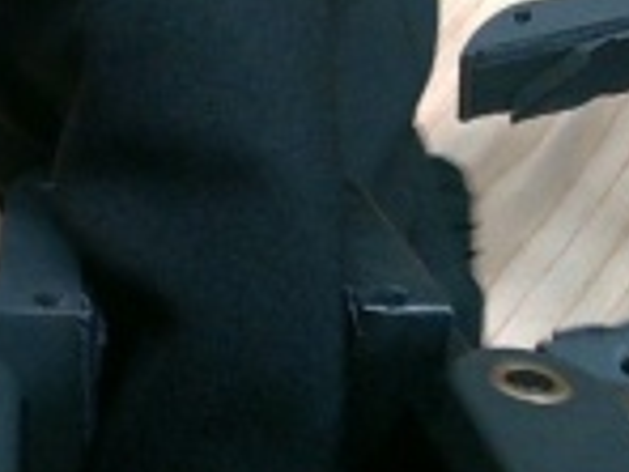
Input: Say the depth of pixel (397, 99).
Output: 12.6 centimeters
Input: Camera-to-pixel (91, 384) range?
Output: 8.1 centimeters
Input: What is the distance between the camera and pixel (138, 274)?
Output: 7.9 centimeters
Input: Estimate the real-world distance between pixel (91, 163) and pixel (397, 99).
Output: 5.5 centimeters
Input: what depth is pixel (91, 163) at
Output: 8.2 centimeters
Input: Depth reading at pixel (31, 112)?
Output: 9.3 centimeters
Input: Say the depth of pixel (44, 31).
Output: 8.3 centimeters
